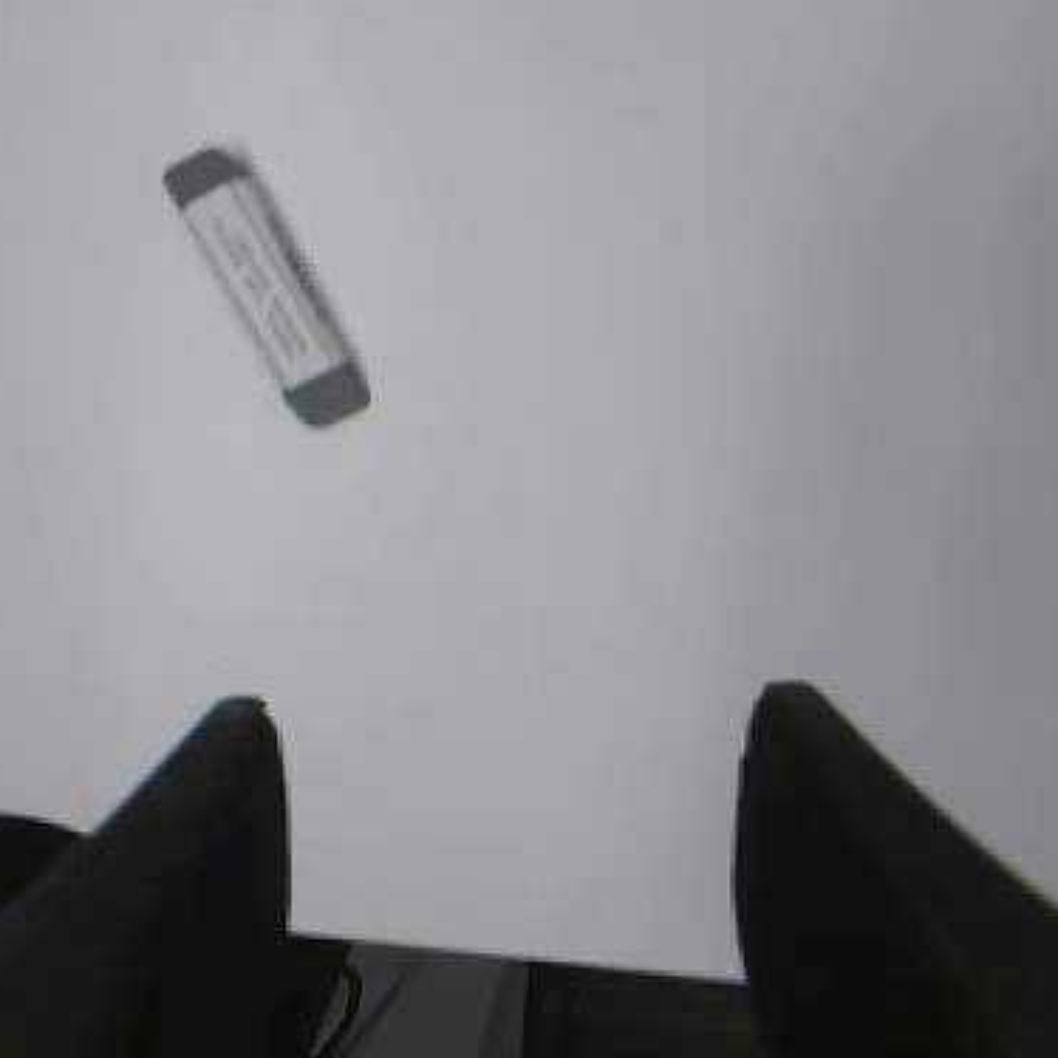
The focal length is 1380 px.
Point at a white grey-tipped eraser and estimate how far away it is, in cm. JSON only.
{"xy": [264, 287], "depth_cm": 29.5}
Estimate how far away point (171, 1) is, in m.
0.29
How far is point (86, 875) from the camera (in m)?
0.09
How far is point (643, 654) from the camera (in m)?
0.32
